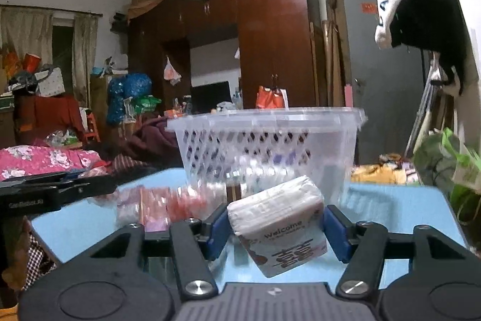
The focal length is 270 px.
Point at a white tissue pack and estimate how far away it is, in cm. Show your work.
Position in the image: (278, 223)
Edges: (241, 243), (322, 212)
Size in the image = sqrt((322 - 241)**2 + (243 - 212)**2) = 87 px
Actual size ~ 4.1 cm
Depth = focal length * actual size / size in the image = 270 * 4.1 / 87 = 12.7 cm
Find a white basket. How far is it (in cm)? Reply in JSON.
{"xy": [260, 149], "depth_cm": 32.4}
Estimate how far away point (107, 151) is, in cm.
167.3
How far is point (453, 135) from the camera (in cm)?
66.8
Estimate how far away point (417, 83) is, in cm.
236.6
